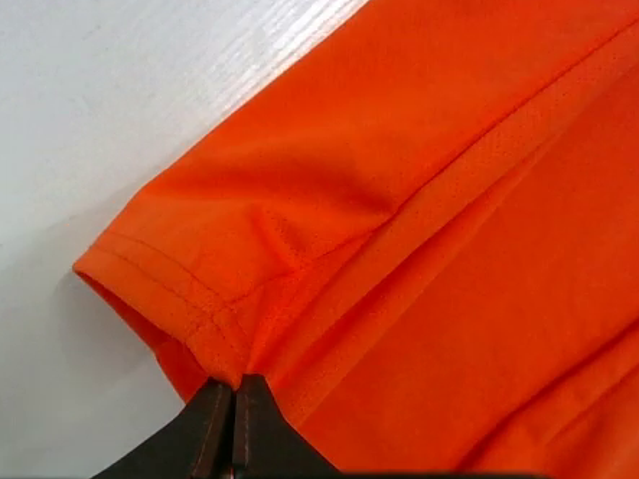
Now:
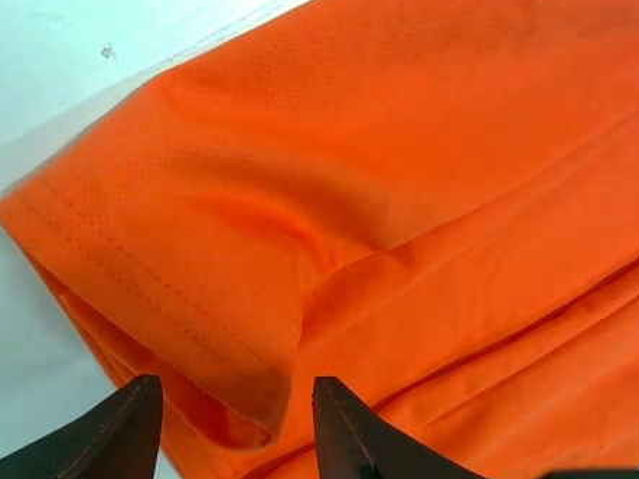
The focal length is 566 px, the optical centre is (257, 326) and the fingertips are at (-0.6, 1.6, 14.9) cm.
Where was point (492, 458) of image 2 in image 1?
[627, 469]
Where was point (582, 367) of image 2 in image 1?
out of view
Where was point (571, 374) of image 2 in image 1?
out of view
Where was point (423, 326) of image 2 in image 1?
[515, 349]
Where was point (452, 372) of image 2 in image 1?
[558, 388]
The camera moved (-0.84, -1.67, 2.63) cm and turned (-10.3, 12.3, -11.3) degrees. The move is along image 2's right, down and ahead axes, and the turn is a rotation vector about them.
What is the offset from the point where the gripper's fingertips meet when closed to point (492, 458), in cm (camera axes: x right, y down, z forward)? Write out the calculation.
In image 1: (627, 469)
Lens distortion: small
With the camera's turn undone = (627, 469) rotated by (10.3, -12.3, 11.3) degrees = (444, 405)
Parallax in y = 405 − 458 = -53 px
Pixels from centre = 405 − 326 = 79 px
Depth = (focal length × move down − pixels from centre × move ahead) / parallax = (566 × (-1.67) − 79 × 2.63) / (-53) = (-945.22 − 207.77) / (-53) = -1152.99 / (-53) = 21.8 cm
Right of the camera = (x − centre x) × depth / focal length = (492 − 257) × 21.8 / 566 = 9.1 cm
Down from the camera = (y − centre y) × depth / focal length = (458 − 326) × 21.8 / 566 = 5.1 cm
From the fingertips = (right, down, depth) − fingertips = (9.1, 5.1, 21.8) − (-0.6, 1.6, 14.9) = (9.7, 3.5, 6.9) cm
If I closed now, would that point be between the fingertips? no
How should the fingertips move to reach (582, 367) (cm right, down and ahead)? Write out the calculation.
In image 1: out of view, so can't triangulate
Estimated depth ≈ 21.6 cm
Right of the camera = (x − centre x) × depth / focal length = (582 − 257) × 21.6 / 566 = 12.4 cm
Down from the camera = (y − centre y) × depth / focal length = (367 − 326) × 21.6 / 566 = 1.6 cm
From the fingertips = (right, down, depth) − fingertips = (12.4, 1.6, 21.6) − (-0.6, 1.6, 14.9) = (13.0, 0.0, 6.7) cm
If I closed now, would that point be between the fingertips? no
